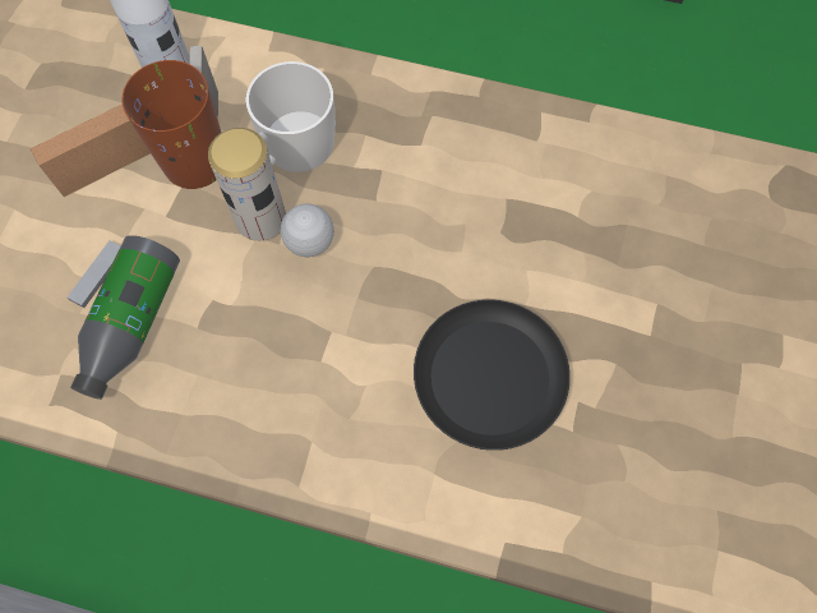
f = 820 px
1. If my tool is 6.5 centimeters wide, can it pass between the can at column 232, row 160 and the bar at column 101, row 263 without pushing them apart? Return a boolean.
True
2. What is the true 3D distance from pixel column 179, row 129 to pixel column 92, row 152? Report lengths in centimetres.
13.0 centimeters
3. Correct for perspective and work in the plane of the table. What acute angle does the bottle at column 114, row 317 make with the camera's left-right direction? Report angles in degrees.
73°
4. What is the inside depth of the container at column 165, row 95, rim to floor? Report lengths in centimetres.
11.0 centimeters
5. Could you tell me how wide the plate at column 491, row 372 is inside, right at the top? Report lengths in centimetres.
14.6 centimeters
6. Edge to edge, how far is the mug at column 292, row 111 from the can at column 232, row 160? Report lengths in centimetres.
0.6 centimeters
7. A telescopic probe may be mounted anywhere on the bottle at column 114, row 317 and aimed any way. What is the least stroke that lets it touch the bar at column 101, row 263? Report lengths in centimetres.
1.5 centimeters
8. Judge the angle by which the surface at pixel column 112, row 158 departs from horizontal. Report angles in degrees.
90°
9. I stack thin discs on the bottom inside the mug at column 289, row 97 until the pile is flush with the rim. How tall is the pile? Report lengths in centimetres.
7.5 centimeters
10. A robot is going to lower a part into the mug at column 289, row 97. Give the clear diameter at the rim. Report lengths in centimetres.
8.1 centimeters
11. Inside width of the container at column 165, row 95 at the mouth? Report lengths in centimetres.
7.9 centimeters
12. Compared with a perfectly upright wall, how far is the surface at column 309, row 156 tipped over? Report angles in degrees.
6°
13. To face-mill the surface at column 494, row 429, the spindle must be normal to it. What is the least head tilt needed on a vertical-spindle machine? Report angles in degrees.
2°
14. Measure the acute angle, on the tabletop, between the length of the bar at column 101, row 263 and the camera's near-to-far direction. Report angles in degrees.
28°
